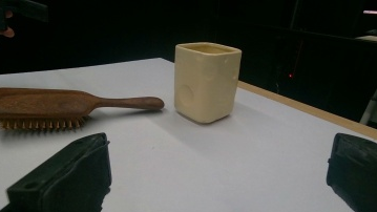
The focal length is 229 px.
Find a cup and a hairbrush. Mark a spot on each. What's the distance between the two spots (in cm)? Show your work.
Cup: pixel (206, 80), depth ≈ 32.2 cm
Hairbrush: pixel (44, 108), depth ≈ 29.6 cm
Difference in the image plane ≈ 21.6 cm
Depth difference = 32.2 - 29.6 = 2.6 cm
Total distance = √(difference in the image plane² + depth difference²) = √(21.6² + 2.6²) = 21.8 cm
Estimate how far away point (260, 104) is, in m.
0.458
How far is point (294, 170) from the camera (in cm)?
28.0
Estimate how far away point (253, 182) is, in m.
0.257
